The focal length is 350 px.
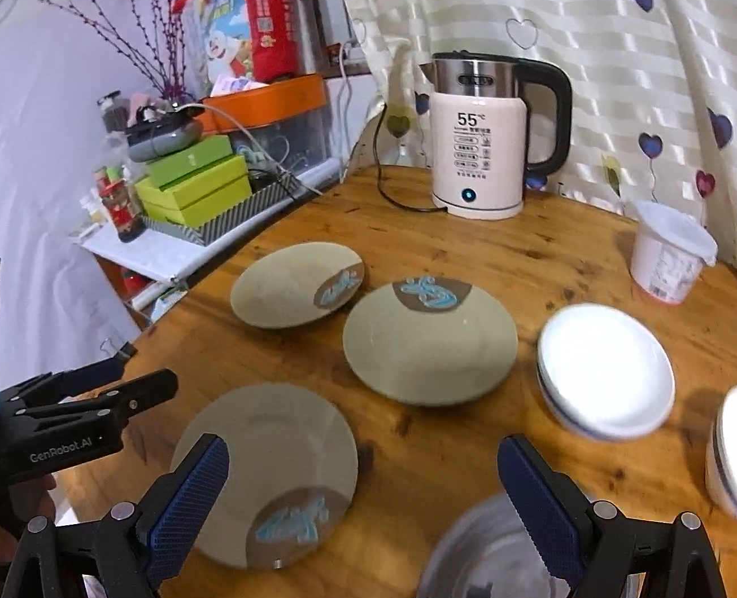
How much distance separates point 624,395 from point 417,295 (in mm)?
210

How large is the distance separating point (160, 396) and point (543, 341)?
24.7cm

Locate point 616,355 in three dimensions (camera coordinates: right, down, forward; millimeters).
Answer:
(191, 37, 214)

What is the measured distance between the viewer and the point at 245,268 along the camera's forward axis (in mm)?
443

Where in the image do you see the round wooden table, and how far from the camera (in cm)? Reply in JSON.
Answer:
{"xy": [475, 250], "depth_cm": 41.1}

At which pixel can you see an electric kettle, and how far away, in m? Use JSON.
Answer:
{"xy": [481, 143], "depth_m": 0.404}

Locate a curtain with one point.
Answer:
(645, 97)

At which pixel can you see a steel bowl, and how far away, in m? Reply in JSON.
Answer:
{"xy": [504, 594], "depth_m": 0.138}

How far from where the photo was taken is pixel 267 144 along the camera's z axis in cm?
63.5

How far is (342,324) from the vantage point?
33.8cm

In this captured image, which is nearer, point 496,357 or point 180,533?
point 180,533

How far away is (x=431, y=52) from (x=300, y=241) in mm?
408

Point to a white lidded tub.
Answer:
(670,255)

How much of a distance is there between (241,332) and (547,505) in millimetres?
332

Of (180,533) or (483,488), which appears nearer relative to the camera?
(180,533)

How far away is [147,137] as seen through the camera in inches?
18.92

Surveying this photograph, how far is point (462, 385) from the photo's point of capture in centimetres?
25.0

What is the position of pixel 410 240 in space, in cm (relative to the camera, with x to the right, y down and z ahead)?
(5.3, -7.5, 44.0)

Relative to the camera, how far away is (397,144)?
679 millimetres

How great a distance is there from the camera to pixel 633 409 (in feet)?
0.585

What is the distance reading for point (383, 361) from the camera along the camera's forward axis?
0.927ft
